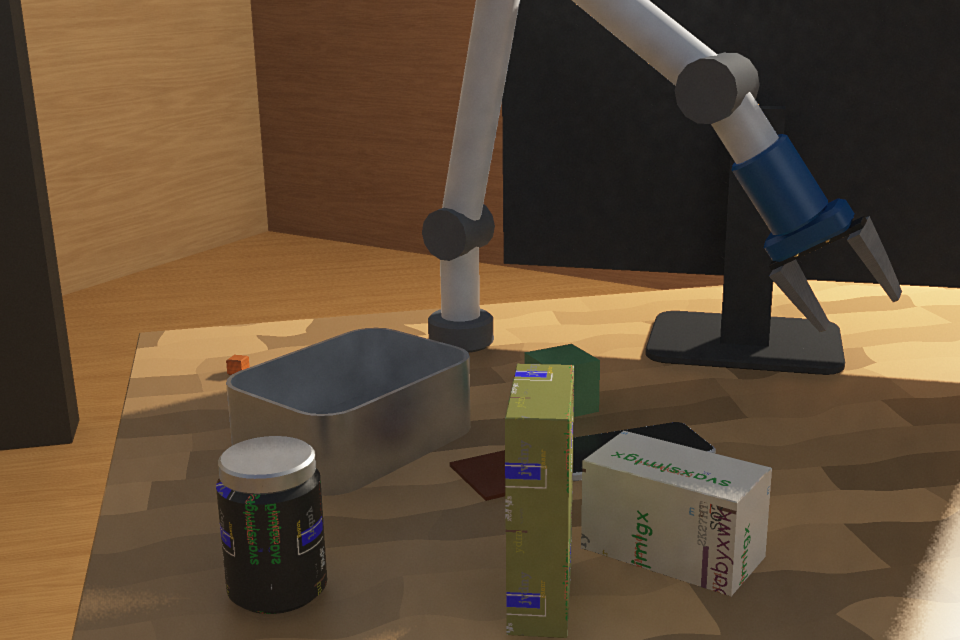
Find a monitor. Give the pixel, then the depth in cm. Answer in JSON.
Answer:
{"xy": [677, 186], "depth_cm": 126.9}

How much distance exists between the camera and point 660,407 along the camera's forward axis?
1135 millimetres

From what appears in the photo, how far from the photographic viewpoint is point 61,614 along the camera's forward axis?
203.2 cm

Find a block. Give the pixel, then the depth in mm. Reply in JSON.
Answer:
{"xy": [237, 363], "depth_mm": 1233}

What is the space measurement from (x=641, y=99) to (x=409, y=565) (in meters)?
0.64

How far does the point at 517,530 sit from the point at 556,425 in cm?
8.1

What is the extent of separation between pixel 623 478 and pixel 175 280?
11.525 feet

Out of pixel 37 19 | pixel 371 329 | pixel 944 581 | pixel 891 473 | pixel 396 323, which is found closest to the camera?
pixel 944 581

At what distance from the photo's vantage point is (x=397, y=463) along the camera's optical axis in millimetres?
1007

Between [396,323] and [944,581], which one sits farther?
[396,323]

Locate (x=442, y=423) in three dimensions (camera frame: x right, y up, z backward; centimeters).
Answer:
(-3.5, -9.8, -104.7)

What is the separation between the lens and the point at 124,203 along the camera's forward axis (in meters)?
4.12

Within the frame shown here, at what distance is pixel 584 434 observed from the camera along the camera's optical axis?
1075 millimetres

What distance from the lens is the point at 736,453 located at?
3.378 feet

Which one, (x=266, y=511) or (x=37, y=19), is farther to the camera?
(x=37, y=19)

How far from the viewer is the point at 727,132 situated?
1030 mm

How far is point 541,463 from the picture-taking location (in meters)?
0.72

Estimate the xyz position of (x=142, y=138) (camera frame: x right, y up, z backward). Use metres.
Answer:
(-1.261, 0.678, -4.146)

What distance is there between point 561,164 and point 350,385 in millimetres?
366
